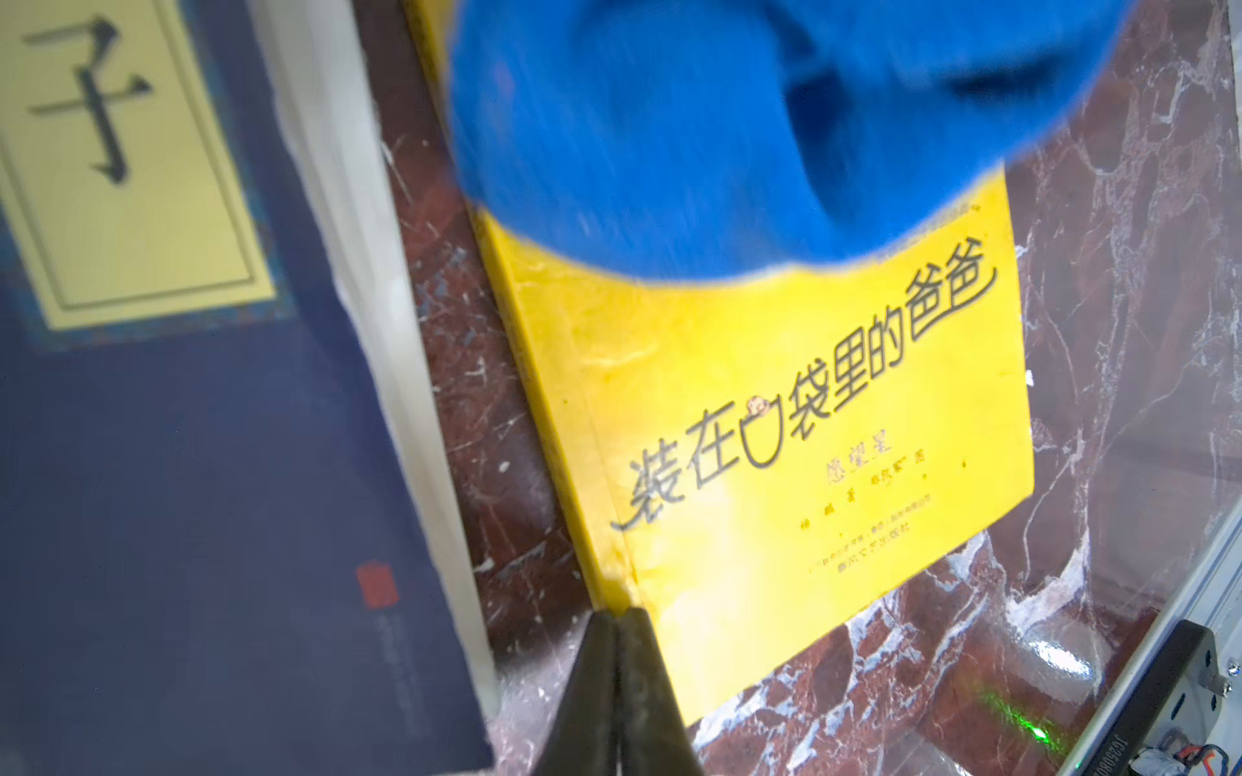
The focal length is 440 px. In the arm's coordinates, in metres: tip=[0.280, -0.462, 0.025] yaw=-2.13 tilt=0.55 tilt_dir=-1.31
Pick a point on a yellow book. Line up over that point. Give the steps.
Yellow book: pixel (786, 424)
Spot straight below the gripper: (614, 624)
Gap right in the image ~ 0.043 m
Gap up in the image ~ 0.040 m
Image right, in the arm's axes = (cos(yaw), sin(yaw)) = (cos(-2.13), sin(-2.13)) = (-0.531, -0.848)
Image up, in the arm's axes = (-sin(yaw), cos(yaw)) = (0.848, -0.531)
Move = gap right * image right + gap up * image up = 0.043 * (-0.531, -0.848) + 0.040 * (0.848, -0.531) = (0.011, -0.058) m
Target = tip + move = (0.280, -0.462) + (0.011, -0.058) = (0.291, -0.520) m
Length of the move = sqrt(0.011**2 + (-0.058)**2) = 0.059 m
Lined up to begin with (within 0.02 m)? 0.059 >= 0.02, so no
